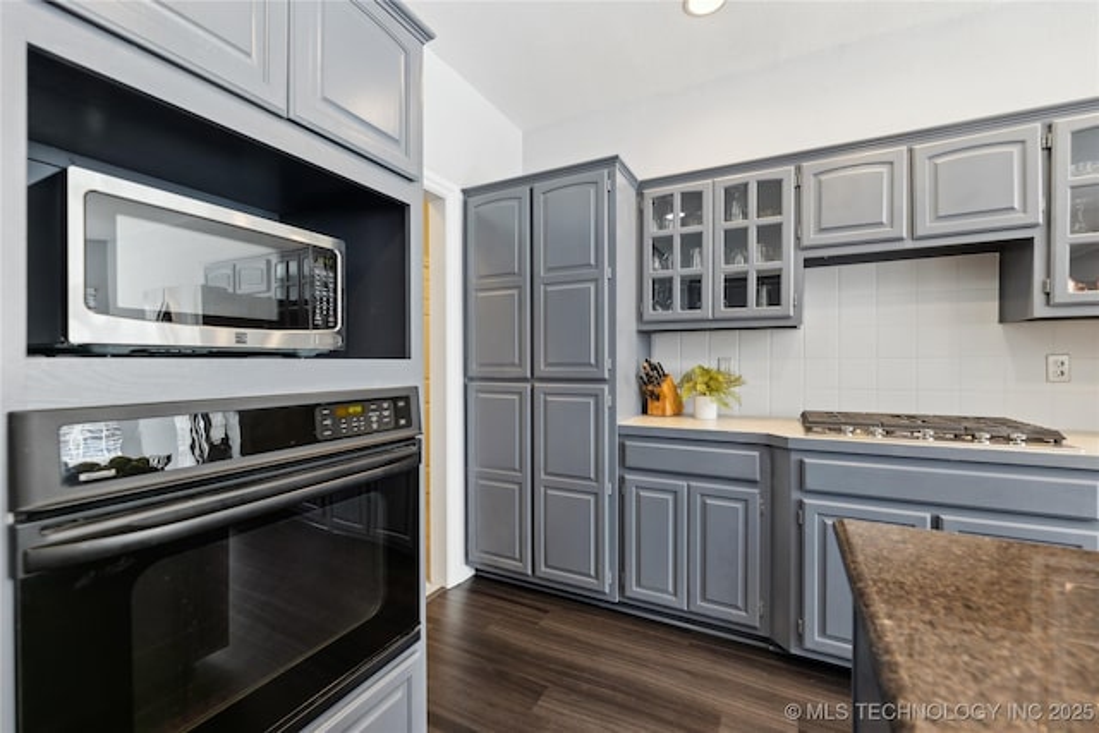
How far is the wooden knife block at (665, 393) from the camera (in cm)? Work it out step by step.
Opposite edges: (667, 374), (667, 417)
Actual size: about 22.9 cm
Apparent size = 417 - 374 = 43 px
Focal length: about 490 px
Depth = focal length * actual size / apparent size = 490 * 22.9 / 43 = 261.0 cm
